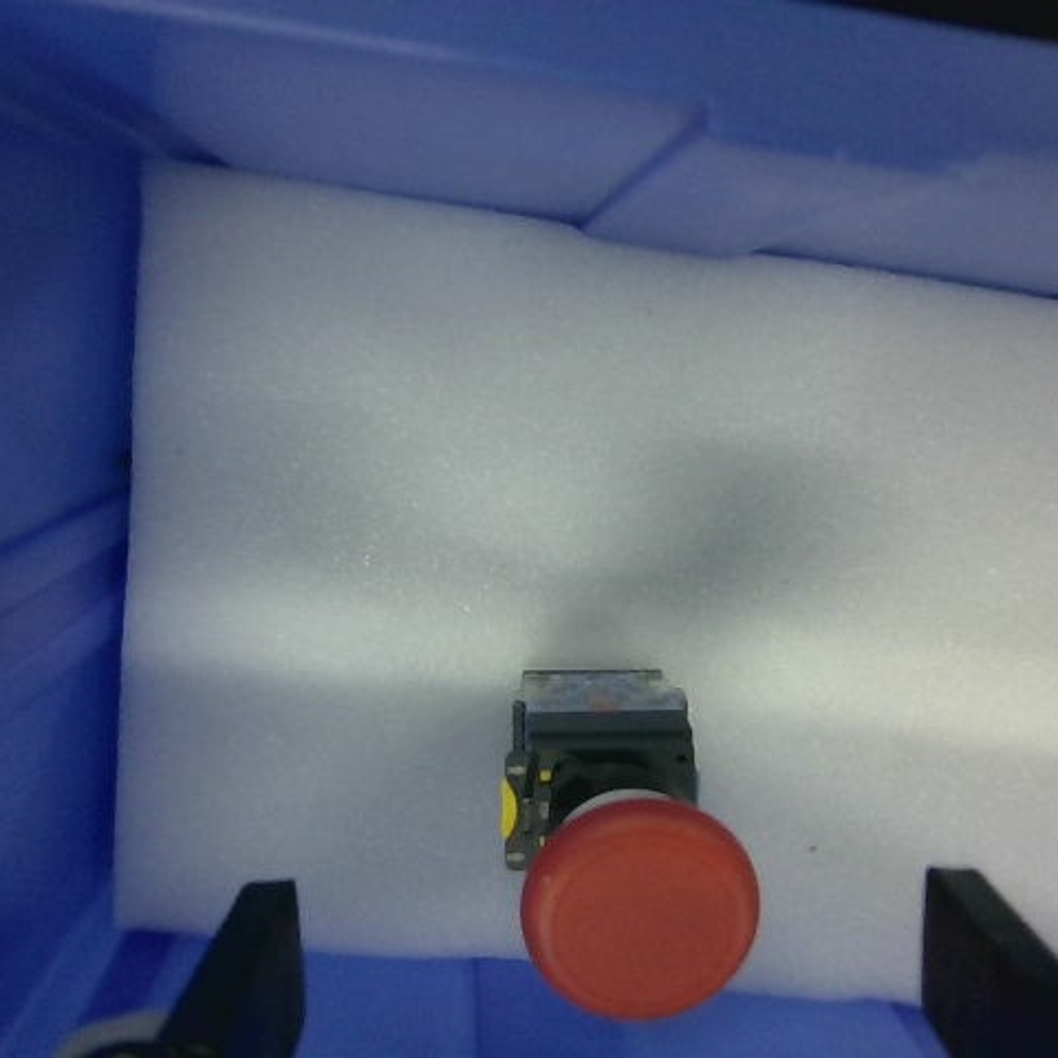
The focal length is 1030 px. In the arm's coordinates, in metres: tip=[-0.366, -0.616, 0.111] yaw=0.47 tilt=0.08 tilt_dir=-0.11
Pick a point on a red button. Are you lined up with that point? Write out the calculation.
Red button: pixel (633, 891)
Where the gripper would land: (604, 898)
Error right in the picture ≈ 0.005 m
Error up in the picture ≈ 0.001 m
Picture right, in the arm's axes = (cos(yaw), sin(yaw)) = (cos(0.47), sin(0.47)) = (0.892, 0.453)
Picture up, in the arm's axes = (-sin(yaw), cos(yaw)) = (-0.453, 0.892)
Move = error right * picture right + error up * picture up = 0.005 * (0.892, 0.453) + 0.001 * (-0.453, 0.892) = (0.004, 0.003) m
New position = tip + move = (-0.366, -0.616) + (0.004, 0.003) = (-0.362, -0.613) m
Distance to move = sqrt(0.004^2 + 0.003^2) = 0.005 m
Lined up (within 0.02 m)? 0.005 < 0.02, so yes
